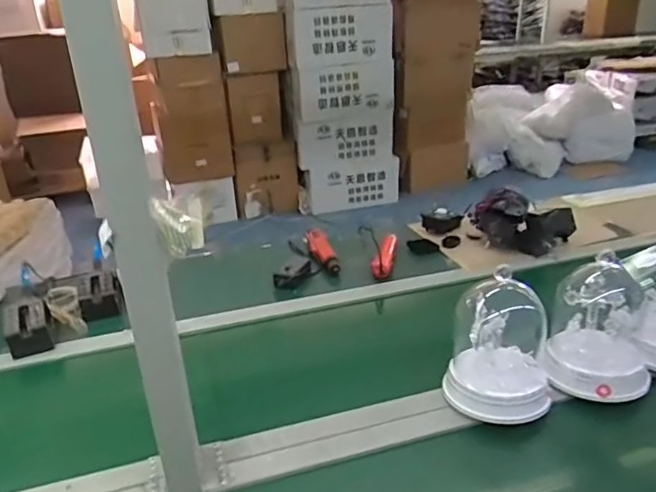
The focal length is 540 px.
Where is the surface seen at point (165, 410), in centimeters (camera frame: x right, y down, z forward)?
(-18.4, 18.6, 60.2)

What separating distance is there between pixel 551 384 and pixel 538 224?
516 mm

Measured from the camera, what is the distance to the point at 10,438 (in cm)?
93.6

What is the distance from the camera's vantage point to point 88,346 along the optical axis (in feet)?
3.148

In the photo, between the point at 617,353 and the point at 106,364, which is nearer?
the point at 617,353

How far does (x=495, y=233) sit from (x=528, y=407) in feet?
1.996

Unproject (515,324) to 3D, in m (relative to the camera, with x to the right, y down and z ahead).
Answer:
(0.281, 0.118, 0.802)

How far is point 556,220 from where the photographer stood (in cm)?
123.9

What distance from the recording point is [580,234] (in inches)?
56.24

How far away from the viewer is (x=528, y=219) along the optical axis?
4.135 feet

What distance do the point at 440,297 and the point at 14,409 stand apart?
826mm

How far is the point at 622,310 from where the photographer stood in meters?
0.819

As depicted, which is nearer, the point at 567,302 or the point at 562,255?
the point at 567,302

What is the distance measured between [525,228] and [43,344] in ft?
3.402

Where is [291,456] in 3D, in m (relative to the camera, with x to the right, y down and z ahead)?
(-0.049, 0.289, 0.731)

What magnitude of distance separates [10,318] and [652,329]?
1.091 meters

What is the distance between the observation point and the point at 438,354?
1188 mm

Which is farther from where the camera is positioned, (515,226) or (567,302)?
(515,226)

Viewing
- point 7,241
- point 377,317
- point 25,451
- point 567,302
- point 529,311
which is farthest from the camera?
point 7,241

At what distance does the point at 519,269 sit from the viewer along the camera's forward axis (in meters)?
1.251

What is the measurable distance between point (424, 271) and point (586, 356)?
492 mm

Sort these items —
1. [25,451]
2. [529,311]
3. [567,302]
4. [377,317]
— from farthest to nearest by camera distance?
[377,317] → [25,451] → [567,302] → [529,311]

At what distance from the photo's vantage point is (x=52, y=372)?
945mm
